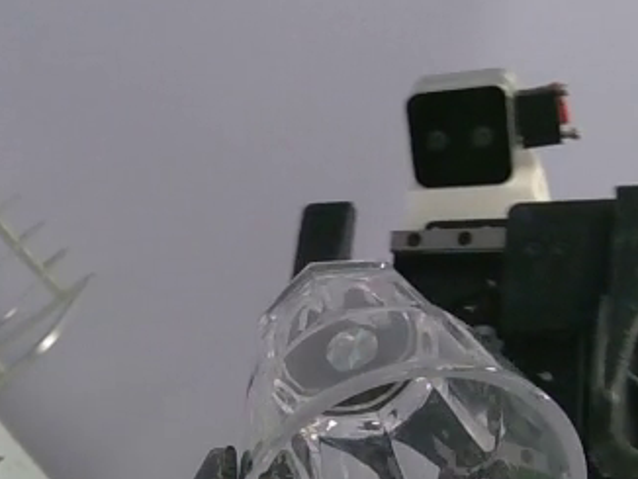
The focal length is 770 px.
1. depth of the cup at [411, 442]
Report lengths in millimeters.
162
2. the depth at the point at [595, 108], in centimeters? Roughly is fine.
74
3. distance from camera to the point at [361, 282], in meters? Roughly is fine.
0.18
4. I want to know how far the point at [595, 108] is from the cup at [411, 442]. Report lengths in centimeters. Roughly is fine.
65
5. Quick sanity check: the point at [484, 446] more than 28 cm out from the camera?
No
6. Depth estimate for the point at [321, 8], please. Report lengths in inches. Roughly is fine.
30
